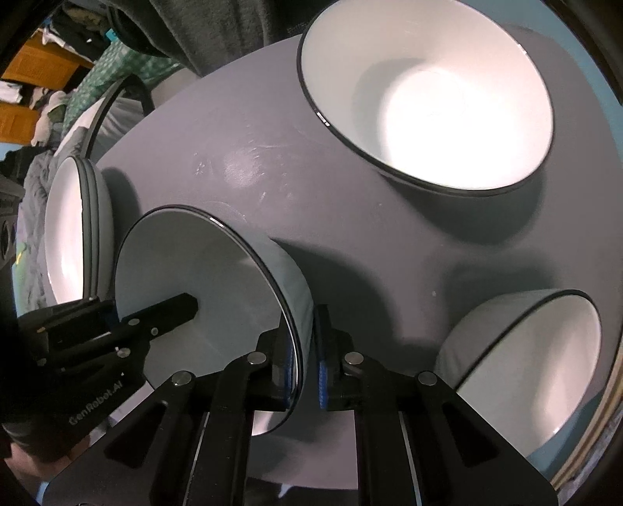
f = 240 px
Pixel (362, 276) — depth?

142 mm.

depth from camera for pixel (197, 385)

66 mm.

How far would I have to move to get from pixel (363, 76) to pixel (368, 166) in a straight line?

57 mm.

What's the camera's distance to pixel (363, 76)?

110 mm.

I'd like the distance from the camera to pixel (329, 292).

148 mm.

